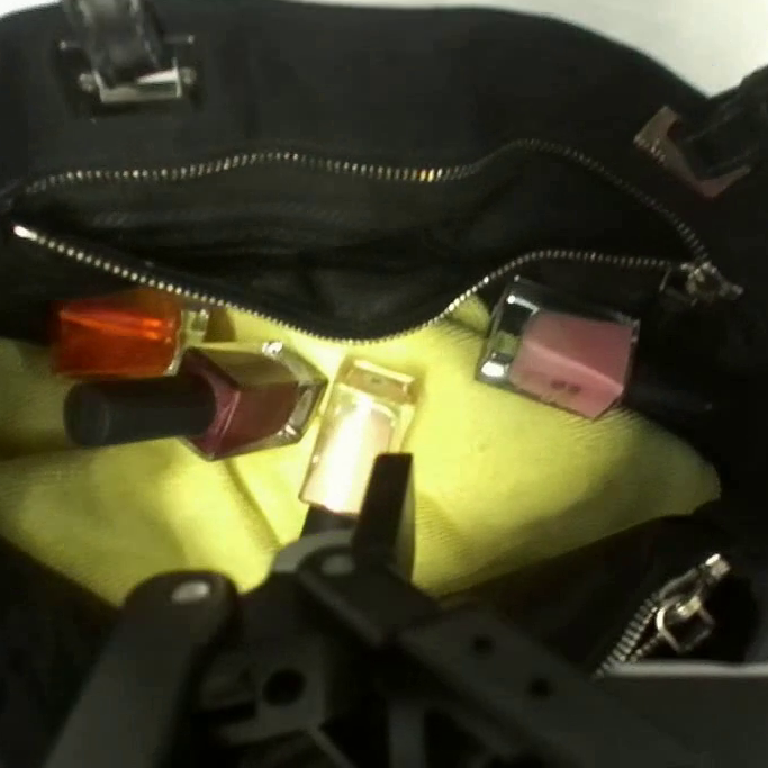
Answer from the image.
To bring the pink bottle seen at (574, 357) to the horizontal middle of the image, push it to the left.
The direction the orange bottle seen at (116, 336) must move sideways to be horizontally centred in the image is right.
The displacement taking the dark red bottle seen at (253, 400) to the peach bottle seen at (354, 443), expressed in the camera's left/right, up/down and forward/back, is 28mm right, 14mm down and 12mm forward.
